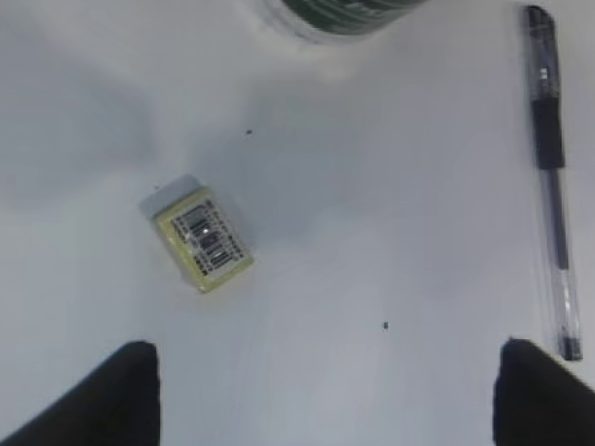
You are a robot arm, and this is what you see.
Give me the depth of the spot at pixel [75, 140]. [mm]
228 mm.
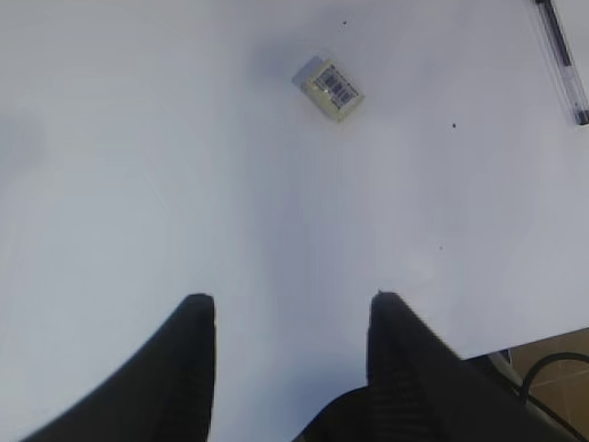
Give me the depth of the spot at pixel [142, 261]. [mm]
322 mm.
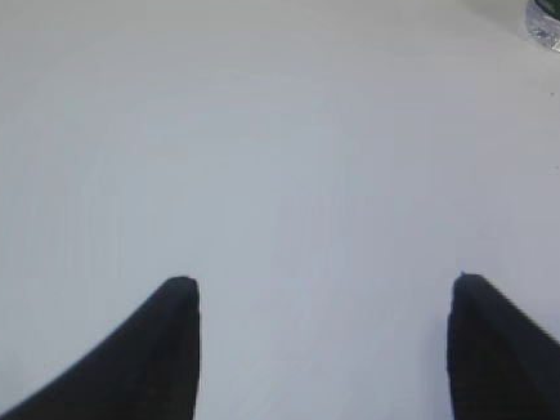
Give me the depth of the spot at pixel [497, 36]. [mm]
454 mm.
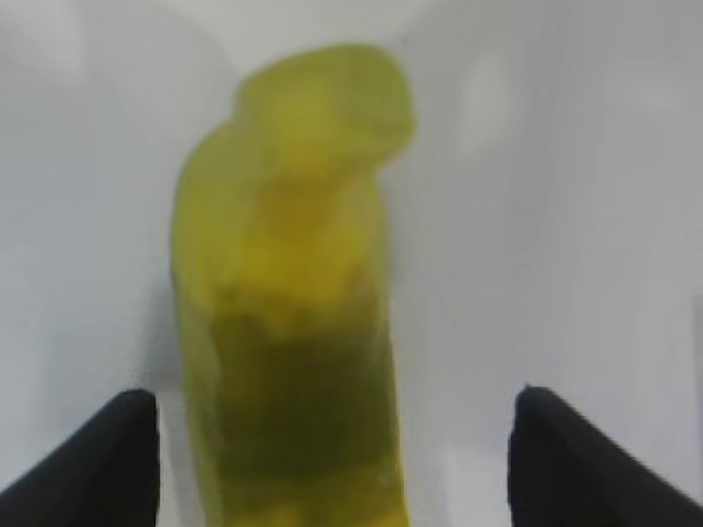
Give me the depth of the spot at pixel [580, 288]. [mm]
176 mm.
